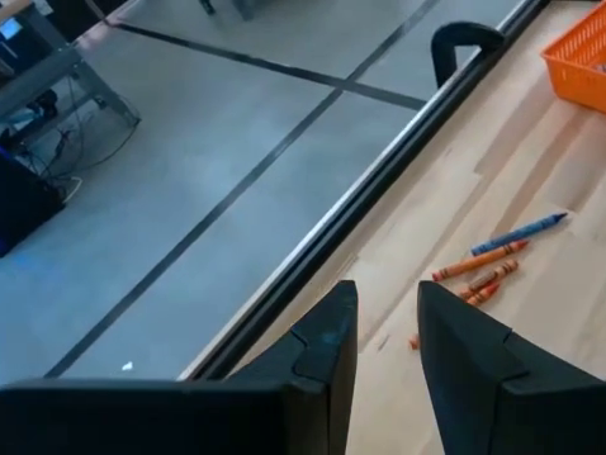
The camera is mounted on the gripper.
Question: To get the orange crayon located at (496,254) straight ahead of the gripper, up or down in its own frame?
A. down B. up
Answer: A

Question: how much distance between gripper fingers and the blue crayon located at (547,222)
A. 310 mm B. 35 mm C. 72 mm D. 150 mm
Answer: A

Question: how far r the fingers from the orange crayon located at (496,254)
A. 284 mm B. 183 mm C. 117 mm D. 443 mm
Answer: A

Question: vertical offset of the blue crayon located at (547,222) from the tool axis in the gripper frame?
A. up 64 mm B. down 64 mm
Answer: B

